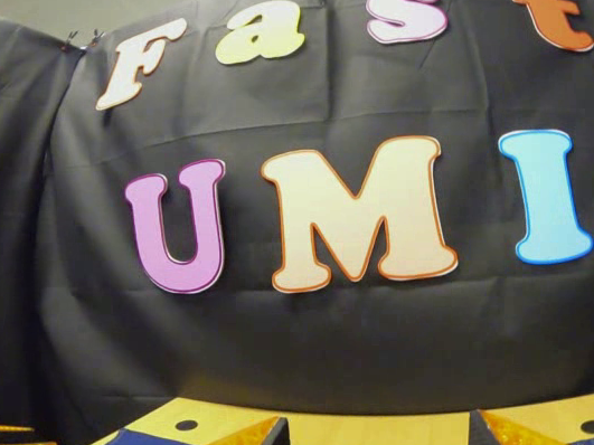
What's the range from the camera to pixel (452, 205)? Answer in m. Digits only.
0.628
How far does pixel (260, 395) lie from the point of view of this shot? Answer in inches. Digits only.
27.7
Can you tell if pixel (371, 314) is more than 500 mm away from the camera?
yes
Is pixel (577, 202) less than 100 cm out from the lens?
yes
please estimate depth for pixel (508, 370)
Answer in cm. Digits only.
55.9
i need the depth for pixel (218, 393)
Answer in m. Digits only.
0.731
